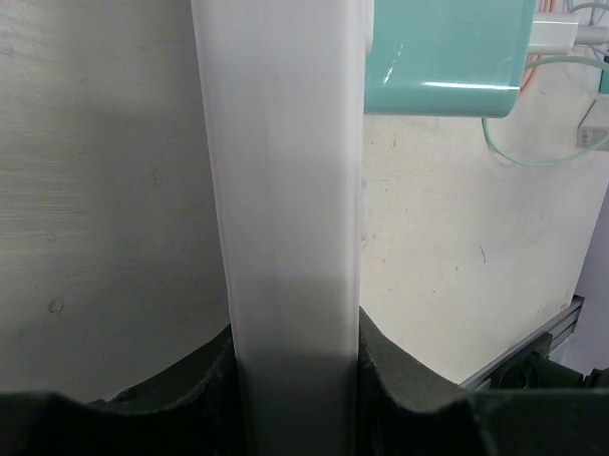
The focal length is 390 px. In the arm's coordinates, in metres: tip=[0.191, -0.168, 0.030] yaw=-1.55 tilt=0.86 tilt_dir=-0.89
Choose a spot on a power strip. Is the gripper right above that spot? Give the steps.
Power strip: pixel (286, 200)
Going straight down, the gripper lands at: (264, 284)
Gap right in the image ≈ -0.038 m (as if seen from straight overhead; perspective puts the point's pixel right of the landing spot)
Gap up in the image ≈ 0.056 m
Image right, in the arm's axes = (cos(yaw), sin(yaw)) = (cos(-1.55), sin(-1.55)) = (0.021, -1.000)
Image up, in the arm's axes = (-sin(yaw), cos(yaw)) = (1.000, 0.021)
Move = gap right × image right + gap up × image up = -0.038 × (0.021, -1.000) + 0.056 × (1.000, 0.021) = (0.055, 0.039) m
Goal = tip + move = (0.191, -0.168) + (0.055, 0.039) = (0.246, -0.129) m
Distance to move = √(0.055² + 0.039²) = 0.067 m
Lined up (within 0.02 m)? 0.067 ≥ 0.02, so no
